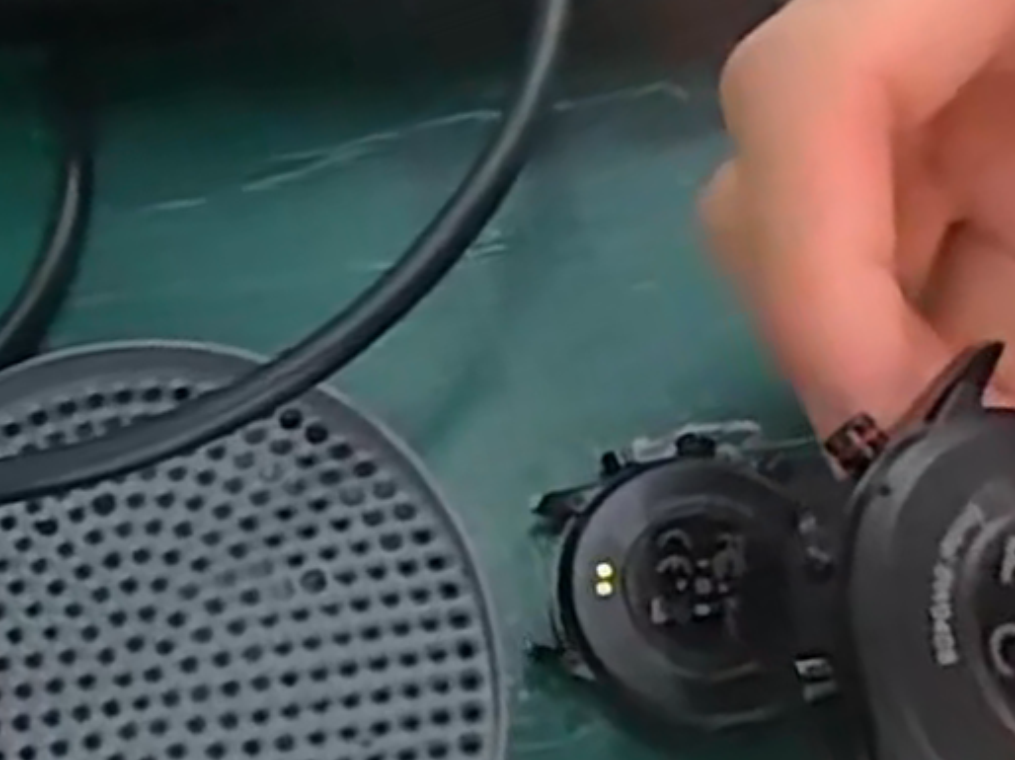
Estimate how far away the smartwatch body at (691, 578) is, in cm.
23.7
